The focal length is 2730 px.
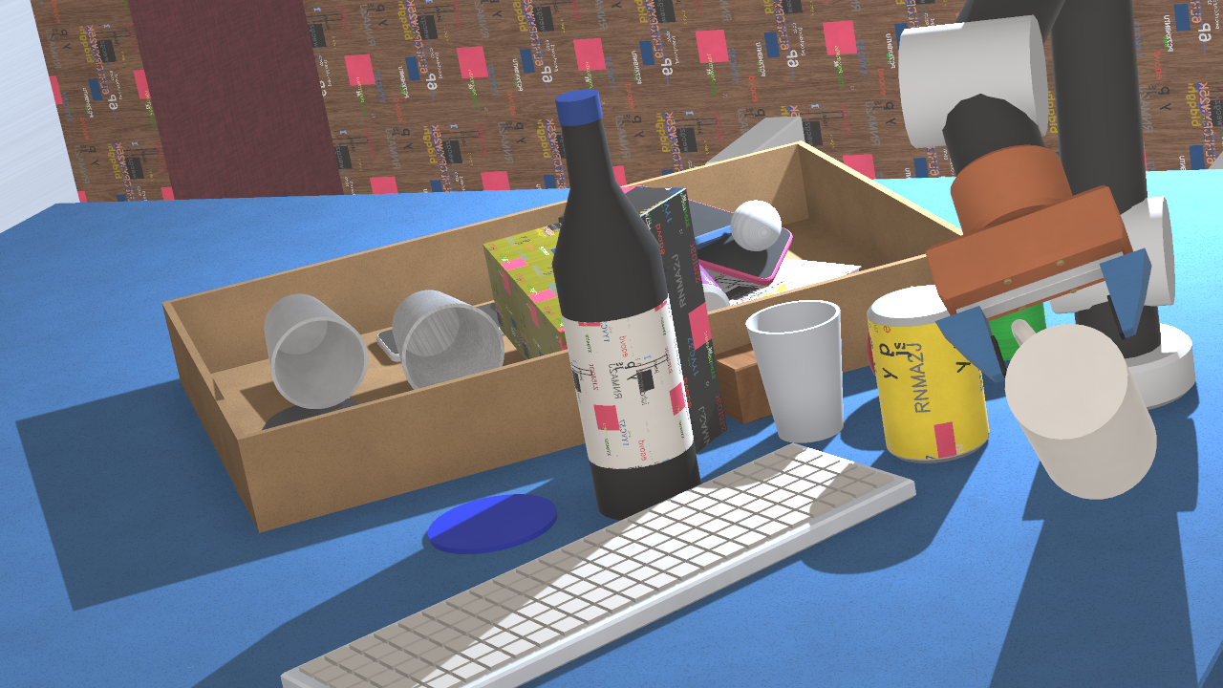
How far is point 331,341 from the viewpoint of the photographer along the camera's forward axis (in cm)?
220.2

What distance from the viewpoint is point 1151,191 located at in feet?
7.96

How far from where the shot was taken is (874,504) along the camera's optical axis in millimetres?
1853

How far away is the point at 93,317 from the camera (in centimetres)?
262.5

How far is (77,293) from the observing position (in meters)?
2.71

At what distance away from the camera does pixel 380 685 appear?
1.70 m

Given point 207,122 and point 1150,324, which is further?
point 207,122

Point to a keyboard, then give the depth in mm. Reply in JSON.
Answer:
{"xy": [615, 577], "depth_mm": 1793}

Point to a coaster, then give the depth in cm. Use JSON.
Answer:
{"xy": [492, 524], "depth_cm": 195.1}

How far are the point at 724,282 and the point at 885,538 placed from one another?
20.82 inches

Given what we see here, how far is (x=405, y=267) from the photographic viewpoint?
7.926ft

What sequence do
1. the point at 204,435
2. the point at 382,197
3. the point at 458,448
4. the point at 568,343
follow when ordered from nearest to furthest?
the point at 568,343, the point at 458,448, the point at 204,435, the point at 382,197

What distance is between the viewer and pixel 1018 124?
1.72 m

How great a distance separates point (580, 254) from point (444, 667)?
31.8cm

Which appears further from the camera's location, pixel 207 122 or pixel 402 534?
pixel 207 122

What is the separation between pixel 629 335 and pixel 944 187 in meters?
0.75

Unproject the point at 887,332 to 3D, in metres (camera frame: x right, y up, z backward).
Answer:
(0.192, 0.008, -1.900)

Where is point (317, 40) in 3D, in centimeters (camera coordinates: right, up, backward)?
(-66.5, 68.7, -617.5)

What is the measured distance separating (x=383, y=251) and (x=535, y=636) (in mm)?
745
